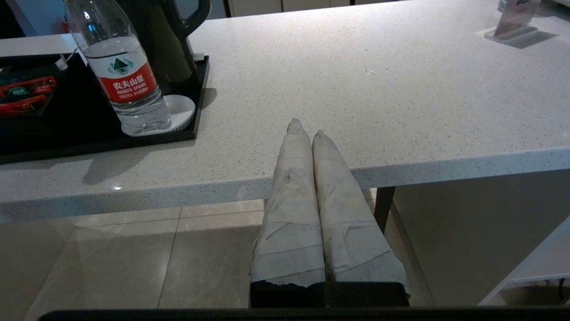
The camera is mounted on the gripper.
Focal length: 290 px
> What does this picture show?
A gripper with two pale wrapped fingers reaches toward a speckled white countertop, where a black tray on the left holds a clear water bottle with a red and white label, a dark pitcher or kettle and some small packets.
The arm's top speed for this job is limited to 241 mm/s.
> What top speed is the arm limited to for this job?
The arm is limited to 241 mm/s.
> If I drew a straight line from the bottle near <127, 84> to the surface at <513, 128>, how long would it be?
Somewhere around 0.484 meters.
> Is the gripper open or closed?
The gripper is closed or very nearly closed, with its two fingers side by side.
